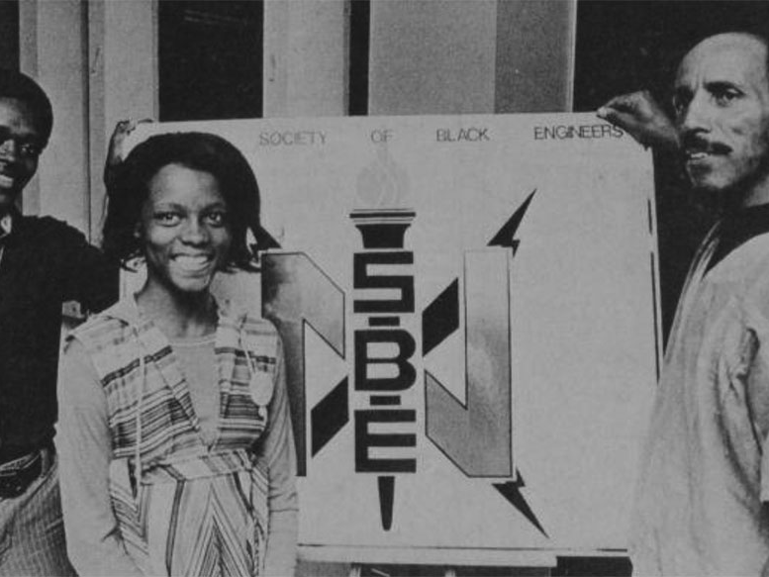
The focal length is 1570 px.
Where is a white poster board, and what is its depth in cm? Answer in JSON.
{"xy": [457, 328], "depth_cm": 311.8}
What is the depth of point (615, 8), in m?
3.189
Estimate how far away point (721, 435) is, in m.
2.653
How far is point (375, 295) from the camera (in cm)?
313.4
